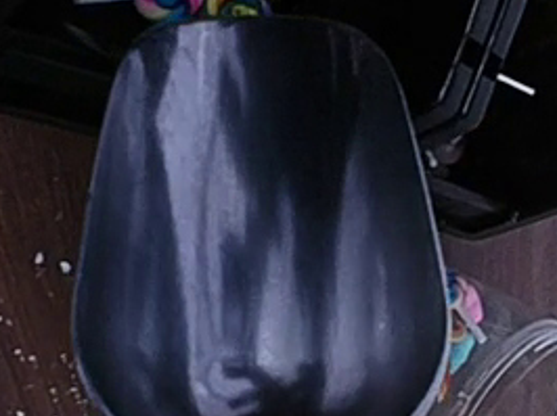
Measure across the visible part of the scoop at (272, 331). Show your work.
Physical size: about 5.8 cm
Opposite edges: (74, 331), (447, 331)
Apparent size = 447 - 74 = 373 px
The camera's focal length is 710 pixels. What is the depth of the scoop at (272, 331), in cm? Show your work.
Depth = focal length * physical size / apparent size = 710 * 5.8 / 373 = 11.0 cm
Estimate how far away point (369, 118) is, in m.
0.129
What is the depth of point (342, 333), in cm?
10.9
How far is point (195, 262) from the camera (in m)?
0.113
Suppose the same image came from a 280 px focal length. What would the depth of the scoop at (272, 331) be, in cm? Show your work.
Depth = focal length * physical size / apparent size = 280 * 5.8 / 373 = 4.4 cm
